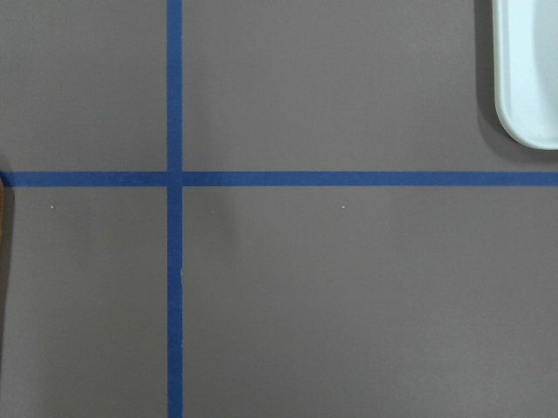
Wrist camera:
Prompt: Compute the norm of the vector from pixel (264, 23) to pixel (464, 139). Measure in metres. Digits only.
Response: 0.158

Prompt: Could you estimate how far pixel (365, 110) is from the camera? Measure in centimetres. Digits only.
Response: 27.7

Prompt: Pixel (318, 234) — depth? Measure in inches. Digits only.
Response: 10.8

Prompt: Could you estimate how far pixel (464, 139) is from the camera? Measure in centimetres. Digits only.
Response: 28.0

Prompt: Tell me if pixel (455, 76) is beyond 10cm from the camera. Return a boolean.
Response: True

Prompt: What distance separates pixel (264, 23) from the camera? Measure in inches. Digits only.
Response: 10.8

